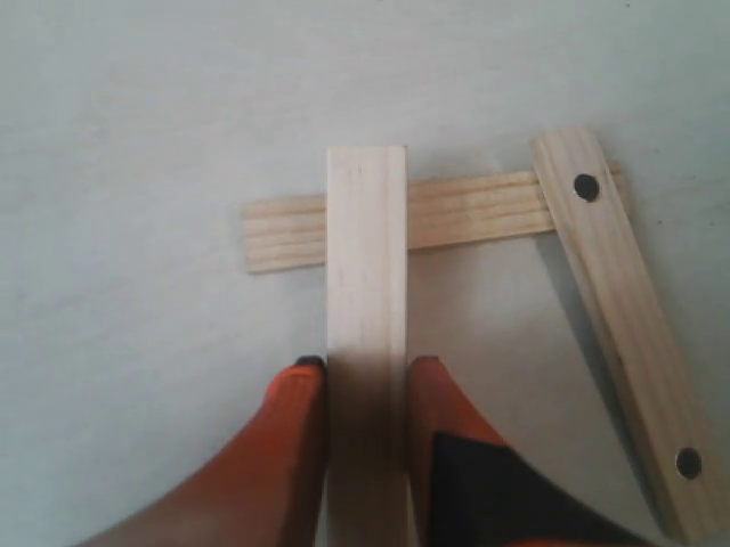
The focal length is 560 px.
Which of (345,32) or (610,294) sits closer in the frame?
(610,294)

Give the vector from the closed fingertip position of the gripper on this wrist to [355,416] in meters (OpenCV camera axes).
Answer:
(-0.003, -0.005, -0.030)

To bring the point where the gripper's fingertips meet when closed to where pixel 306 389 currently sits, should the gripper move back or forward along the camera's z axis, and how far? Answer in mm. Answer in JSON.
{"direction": "back", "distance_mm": 22}

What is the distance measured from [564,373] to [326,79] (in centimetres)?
10.3

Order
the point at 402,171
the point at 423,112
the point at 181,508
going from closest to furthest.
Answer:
the point at 181,508
the point at 402,171
the point at 423,112

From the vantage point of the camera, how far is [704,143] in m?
0.177

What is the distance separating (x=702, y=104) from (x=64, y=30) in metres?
0.190

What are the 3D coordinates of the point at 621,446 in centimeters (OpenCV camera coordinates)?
(6.6, 5.1, 14.5)

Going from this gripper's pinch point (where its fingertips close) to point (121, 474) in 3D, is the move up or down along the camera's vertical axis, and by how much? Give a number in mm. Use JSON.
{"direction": "down", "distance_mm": 18}

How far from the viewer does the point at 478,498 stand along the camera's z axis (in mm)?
67

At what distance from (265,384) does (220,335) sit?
16 mm

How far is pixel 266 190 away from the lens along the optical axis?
14.8 centimetres

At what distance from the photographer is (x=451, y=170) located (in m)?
0.159

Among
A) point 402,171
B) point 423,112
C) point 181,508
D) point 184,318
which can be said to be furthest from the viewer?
point 423,112

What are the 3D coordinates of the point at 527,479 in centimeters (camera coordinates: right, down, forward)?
(2.0, 2.9, 7.0)

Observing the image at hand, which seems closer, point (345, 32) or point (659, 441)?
point (659, 441)

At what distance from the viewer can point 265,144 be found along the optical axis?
0.498 ft

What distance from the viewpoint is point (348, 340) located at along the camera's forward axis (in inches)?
4.28

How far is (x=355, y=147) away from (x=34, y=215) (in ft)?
0.268

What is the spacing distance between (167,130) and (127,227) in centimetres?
2.8

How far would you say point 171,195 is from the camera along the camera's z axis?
143 millimetres

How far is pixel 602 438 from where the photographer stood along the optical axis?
0.145m

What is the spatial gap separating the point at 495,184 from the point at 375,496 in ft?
0.289

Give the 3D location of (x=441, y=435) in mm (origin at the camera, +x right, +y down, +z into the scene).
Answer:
(12, 28, 82)

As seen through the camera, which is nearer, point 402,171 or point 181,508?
point 181,508

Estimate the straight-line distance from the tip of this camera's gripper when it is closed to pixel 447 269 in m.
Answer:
0.046

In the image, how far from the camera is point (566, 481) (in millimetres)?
140
